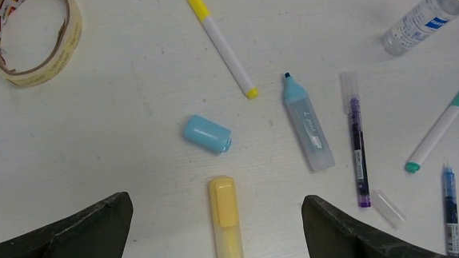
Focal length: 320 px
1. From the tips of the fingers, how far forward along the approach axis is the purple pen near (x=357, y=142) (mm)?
138 millimetres
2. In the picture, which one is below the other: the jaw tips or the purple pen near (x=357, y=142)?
the jaw tips
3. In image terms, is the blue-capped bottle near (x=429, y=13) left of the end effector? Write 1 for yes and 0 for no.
0
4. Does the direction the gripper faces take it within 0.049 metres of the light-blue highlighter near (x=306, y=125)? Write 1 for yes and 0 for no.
0
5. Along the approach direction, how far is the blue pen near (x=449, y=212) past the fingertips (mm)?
88 millimetres
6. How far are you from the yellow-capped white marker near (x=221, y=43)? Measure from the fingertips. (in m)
0.216 metres
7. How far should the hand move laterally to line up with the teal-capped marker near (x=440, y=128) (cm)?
23.6 centimetres to the right
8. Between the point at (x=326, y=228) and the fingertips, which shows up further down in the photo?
the point at (x=326, y=228)
